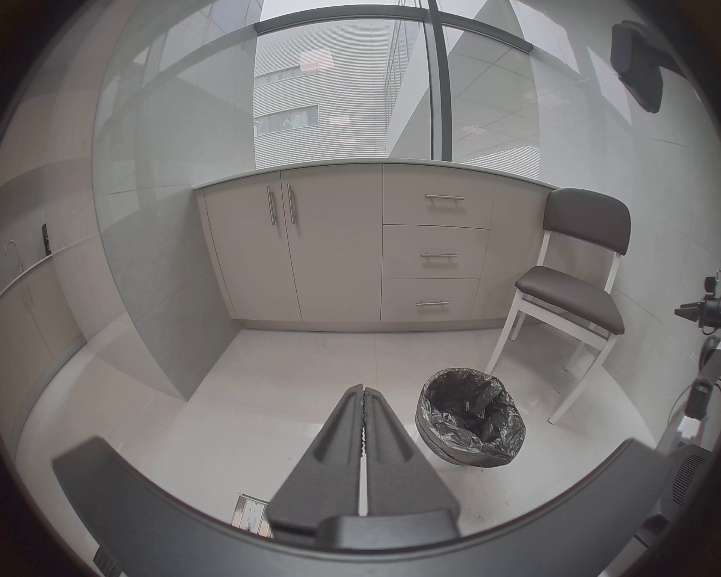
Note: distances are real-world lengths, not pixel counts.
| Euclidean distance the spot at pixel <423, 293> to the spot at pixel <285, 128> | 1.28 meters |
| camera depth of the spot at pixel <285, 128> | 0.95 meters |
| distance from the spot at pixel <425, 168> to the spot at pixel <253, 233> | 0.71 meters |
